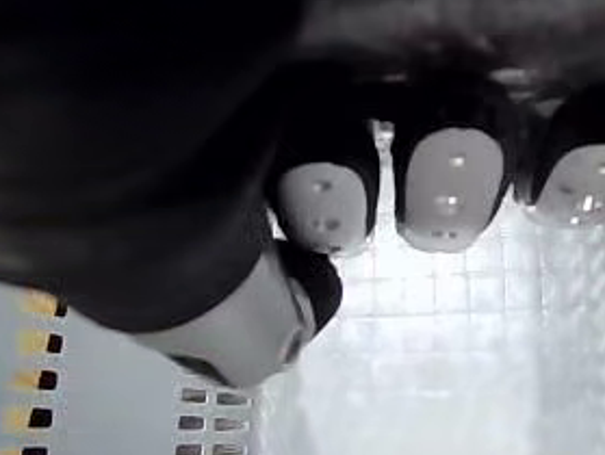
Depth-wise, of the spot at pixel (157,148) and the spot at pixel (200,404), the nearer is the spot at pixel (157,148).
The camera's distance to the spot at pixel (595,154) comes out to 7.8cm.
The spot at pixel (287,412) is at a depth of 36.3cm.
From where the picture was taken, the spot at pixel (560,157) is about 8.0cm away.
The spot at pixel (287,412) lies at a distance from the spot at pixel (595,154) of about 31.0cm.
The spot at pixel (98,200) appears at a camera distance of 6.2cm.
